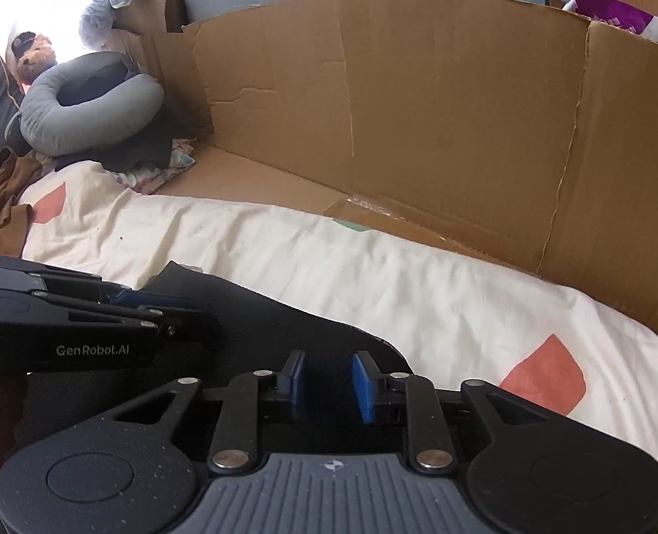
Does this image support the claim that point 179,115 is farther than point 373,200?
Yes

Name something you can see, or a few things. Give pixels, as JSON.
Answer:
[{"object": "grey ring-shaped cushion", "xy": [93, 105]}, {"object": "black garment", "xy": [265, 315]}]

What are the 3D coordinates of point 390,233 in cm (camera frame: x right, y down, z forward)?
(5.4, -2.9, 30.3)

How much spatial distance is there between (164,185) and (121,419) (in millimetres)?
471

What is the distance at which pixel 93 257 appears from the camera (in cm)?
32.0

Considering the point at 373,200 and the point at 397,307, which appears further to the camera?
the point at 373,200

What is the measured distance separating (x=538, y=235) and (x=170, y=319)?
0.851ft

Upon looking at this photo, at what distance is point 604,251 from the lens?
198 millimetres

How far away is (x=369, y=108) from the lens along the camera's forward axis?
0.951ft

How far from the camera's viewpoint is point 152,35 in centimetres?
42.2

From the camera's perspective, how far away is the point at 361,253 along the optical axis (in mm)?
281

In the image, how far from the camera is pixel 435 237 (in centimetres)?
31.3

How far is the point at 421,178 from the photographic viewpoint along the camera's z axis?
296 mm

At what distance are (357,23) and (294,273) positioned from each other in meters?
0.22

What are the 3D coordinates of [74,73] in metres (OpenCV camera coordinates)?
(-0.462, -0.357, 0.433)

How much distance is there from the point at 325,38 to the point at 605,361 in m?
0.34

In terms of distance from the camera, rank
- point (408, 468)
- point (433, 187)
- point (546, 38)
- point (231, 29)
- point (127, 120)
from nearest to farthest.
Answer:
point (408, 468)
point (546, 38)
point (433, 187)
point (231, 29)
point (127, 120)

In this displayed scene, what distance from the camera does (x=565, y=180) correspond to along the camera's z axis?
7.62 inches
